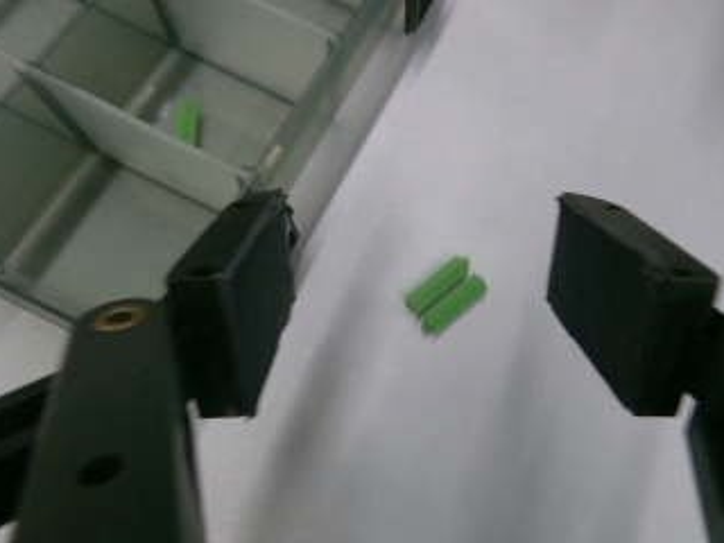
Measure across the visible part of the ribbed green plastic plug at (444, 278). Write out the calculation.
Real size: about 2.5 cm
Edge pixels: (409, 308), (467, 260)
Size in the image = sqrt((467 - 409)^2 + (308 - 260)^2) = 75 px
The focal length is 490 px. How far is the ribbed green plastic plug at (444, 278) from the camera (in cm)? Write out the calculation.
Depth = focal length * real size / size in the image = 490 * 2.5 / 75 = 16.3 cm
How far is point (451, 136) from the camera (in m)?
0.18
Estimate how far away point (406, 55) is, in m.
0.19
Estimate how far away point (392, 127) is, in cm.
17.9
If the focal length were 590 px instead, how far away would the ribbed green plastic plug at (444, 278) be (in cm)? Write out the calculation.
Depth = focal length * real size / size in the image = 590 * 2.5 / 75 = 19.7 cm
